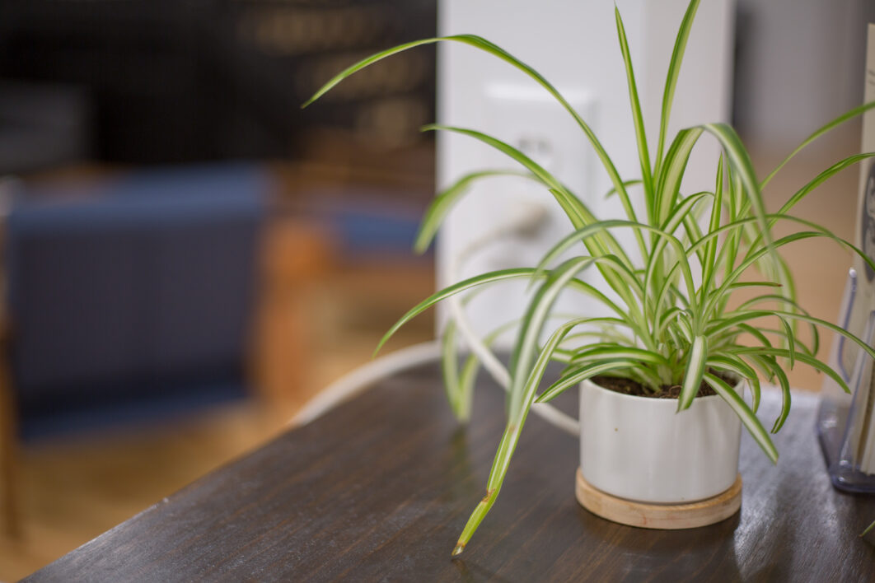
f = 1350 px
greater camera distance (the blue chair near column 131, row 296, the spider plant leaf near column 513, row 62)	the blue chair
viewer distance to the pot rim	0.927 m
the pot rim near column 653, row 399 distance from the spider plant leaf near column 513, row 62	0.248 m
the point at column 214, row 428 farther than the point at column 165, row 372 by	0.719 m
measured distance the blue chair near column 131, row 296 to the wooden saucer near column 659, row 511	1.889 m
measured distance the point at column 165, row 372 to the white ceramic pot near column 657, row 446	1.999 m
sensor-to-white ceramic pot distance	0.935 m
